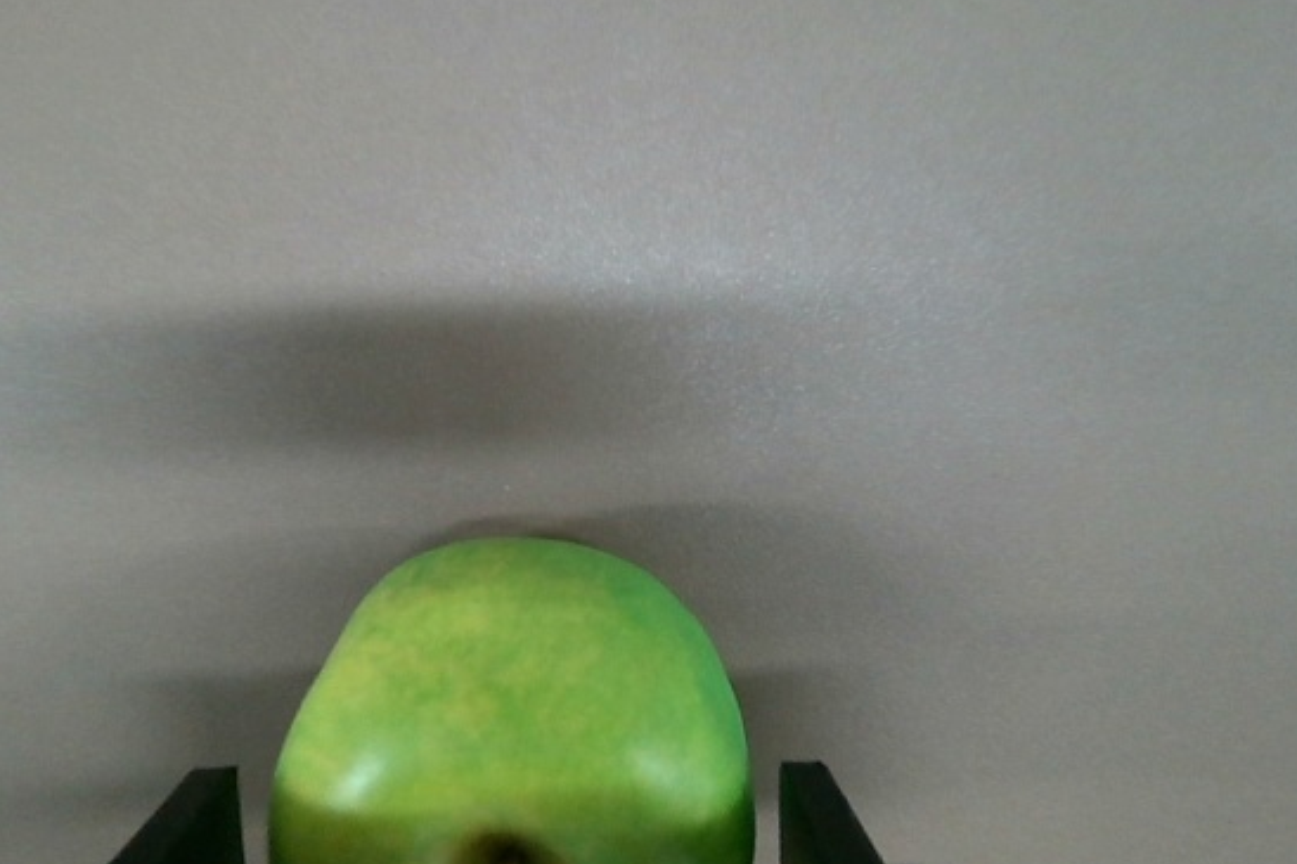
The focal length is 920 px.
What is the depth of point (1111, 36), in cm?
17.8
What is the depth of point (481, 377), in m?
0.187
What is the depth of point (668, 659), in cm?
14.2
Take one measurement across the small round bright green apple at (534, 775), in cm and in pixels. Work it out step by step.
Actual span ≈ 7.2 cm
Opposite edges: (275, 775), (749, 775)
Span in pixels = 749 − 275 = 474 px
